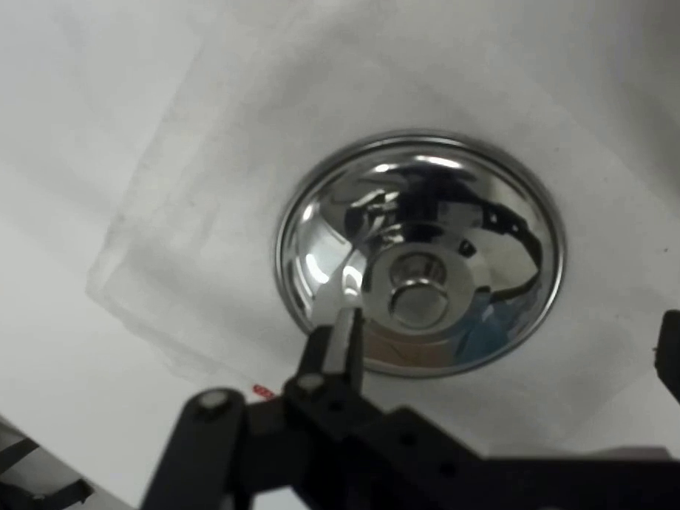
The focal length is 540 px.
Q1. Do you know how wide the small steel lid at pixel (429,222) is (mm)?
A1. 92 mm

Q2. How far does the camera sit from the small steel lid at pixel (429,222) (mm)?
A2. 162 mm

